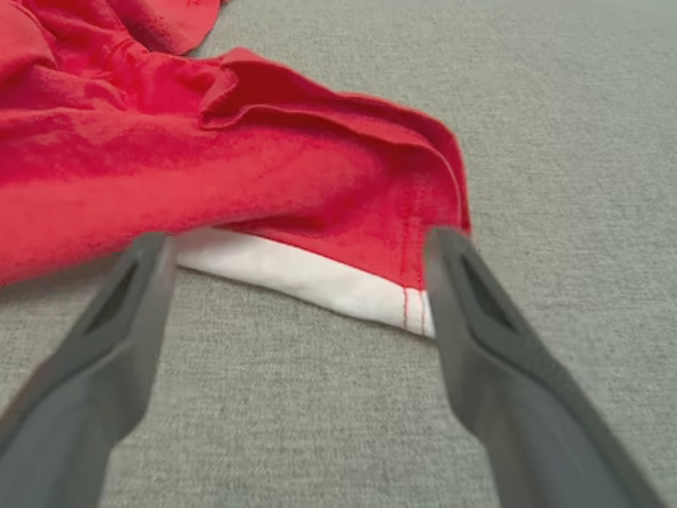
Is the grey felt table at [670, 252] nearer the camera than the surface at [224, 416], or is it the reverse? surface at [224, 416]
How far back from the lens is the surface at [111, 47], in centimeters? 24.5
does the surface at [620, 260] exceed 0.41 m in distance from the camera no
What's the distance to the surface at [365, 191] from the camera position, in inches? 8.1
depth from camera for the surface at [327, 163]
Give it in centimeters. 20.1
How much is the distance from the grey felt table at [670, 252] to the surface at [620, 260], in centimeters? 2.0
